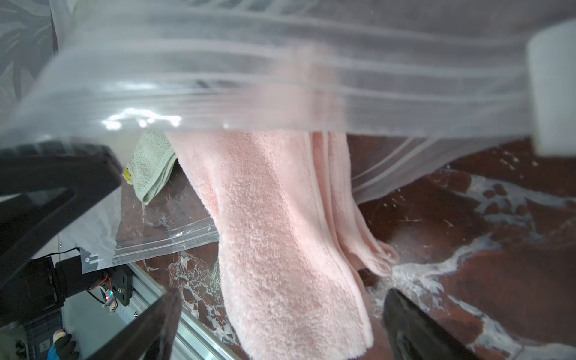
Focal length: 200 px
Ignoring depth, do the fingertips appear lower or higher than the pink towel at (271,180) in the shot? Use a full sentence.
The fingertips are lower in the shot.
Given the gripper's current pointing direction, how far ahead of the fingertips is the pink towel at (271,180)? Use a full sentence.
Moving straight along its axis, the tool tip reaches the level of the pink towel at (271,180) after 7.3 centimetres.
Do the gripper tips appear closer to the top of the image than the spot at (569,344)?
Yes.
